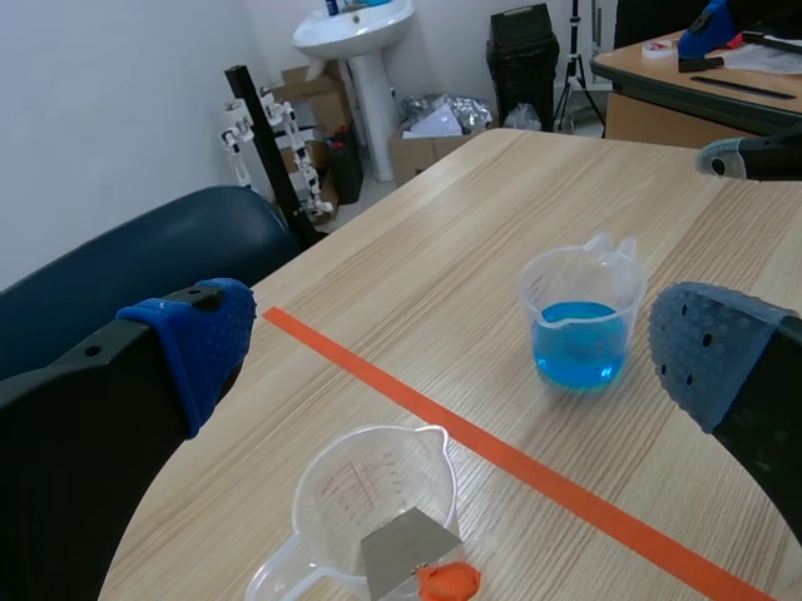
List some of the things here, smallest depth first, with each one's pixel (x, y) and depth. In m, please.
1. metal scraper: [392, 555], 0.252 m
2. orange tape strip: [661, 550], 0.294 m
3. clear plastic measuring cup: [364, 480], 0.324 m
4. clear plastic measuring cup: [583, 303], 0.429 m
5. dark blue chair: [228, 232], 0.706 m
6. white tape roll: [659, 49], 0.978 m
7. white pedestal sink: [359, 36], 2.029 m
8. black trash bin: [523, 44], 2.151 m
9. silver foil: [474, 115], 2.296 m
10. cardboard box: [328, 194], 2.304 m
11. cardboard box: [315, 140], 2.307 m
12. black tripod: [575, 69], 2.351 m
13. cardboard box: [410, 157], 2.372 m
14. cardboard box: [327, 97], 2.402 m

